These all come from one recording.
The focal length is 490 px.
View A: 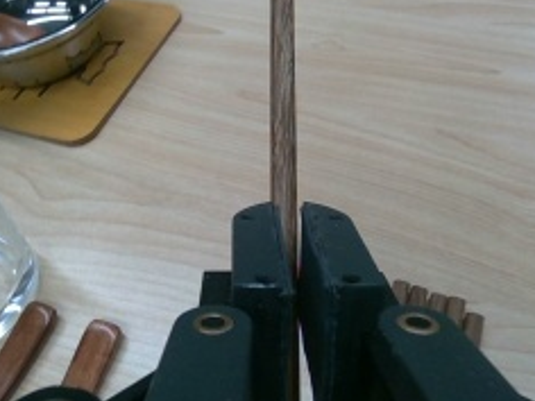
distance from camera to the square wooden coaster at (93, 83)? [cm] Approximately 30.9 centimetres
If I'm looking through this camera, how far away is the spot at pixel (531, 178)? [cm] Approximately 24.9 centimetres
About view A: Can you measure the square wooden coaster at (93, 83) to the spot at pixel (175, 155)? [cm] Approximately 8.5 centimetres
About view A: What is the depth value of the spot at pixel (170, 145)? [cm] Approximately 27.8 centimetres
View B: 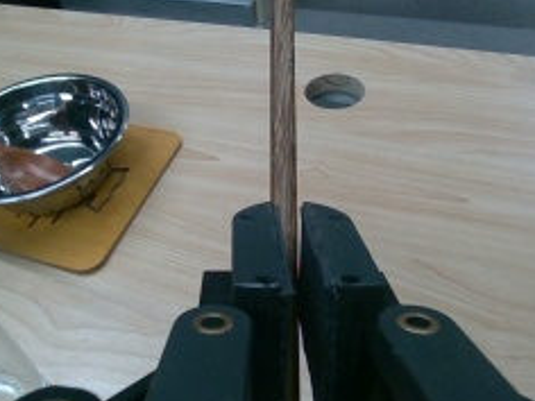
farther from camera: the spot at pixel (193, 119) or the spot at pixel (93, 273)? The spot at pixel (193, 119)
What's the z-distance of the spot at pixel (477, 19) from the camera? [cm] Approximately 157.2 centimetres
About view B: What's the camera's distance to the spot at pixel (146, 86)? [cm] Approximately 44.4 centimetres
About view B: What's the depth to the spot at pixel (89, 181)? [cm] Approximately 33.5 centimetres
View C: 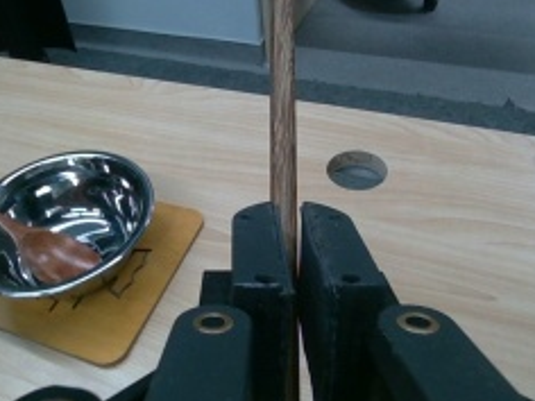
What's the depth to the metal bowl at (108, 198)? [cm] Approximately 37.2 centimetres
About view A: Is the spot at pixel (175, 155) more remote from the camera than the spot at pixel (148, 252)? Yes
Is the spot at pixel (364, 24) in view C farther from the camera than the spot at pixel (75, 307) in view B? Yes
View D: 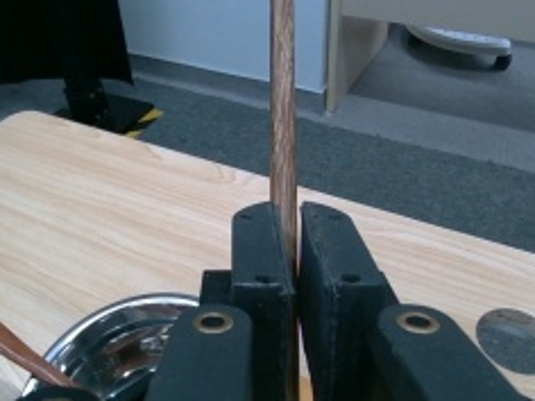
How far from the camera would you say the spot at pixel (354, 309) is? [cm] Approximately 7.5 centimetres
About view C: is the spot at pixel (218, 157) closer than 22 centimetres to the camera No
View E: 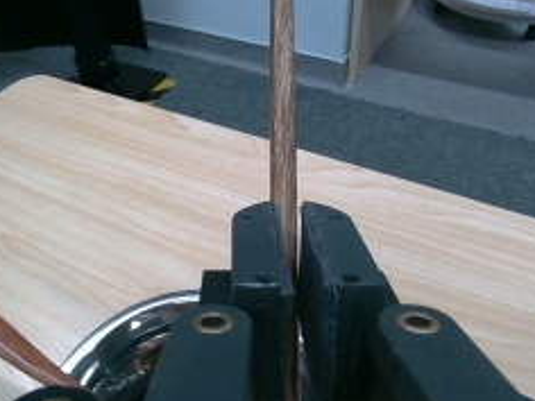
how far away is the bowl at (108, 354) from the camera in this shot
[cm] Approximately 23.6 centimetres
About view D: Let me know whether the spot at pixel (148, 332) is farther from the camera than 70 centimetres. No
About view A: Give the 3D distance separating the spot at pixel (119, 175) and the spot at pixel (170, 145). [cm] Approximately 3.3 centimetres
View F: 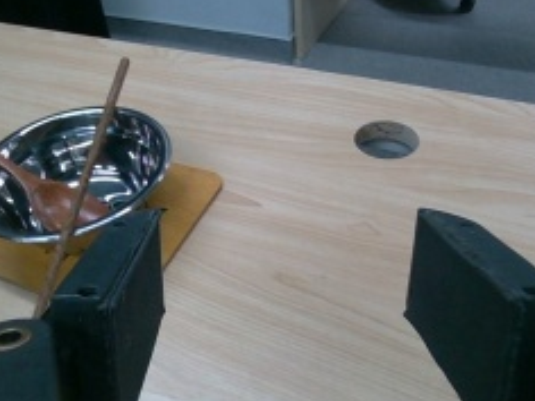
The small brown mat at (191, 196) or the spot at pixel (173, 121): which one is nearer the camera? The small brown mat at (191, 196)
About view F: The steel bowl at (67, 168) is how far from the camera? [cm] Approximately 36.4 centimetres
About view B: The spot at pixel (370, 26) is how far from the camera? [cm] Approximately 159.8 centimetres
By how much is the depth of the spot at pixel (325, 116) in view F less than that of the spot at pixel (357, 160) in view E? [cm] 86.8 centimetres
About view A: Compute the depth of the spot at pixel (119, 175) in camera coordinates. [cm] Approximately 26.7 centimetres
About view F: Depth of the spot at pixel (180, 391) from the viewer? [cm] Approximately 25.5 centimetres
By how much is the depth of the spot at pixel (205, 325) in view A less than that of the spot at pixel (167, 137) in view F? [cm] 26.4 centimetres
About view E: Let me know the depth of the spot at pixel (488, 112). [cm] Approximately 141.4 centimetres
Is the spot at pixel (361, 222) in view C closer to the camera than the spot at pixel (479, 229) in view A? No
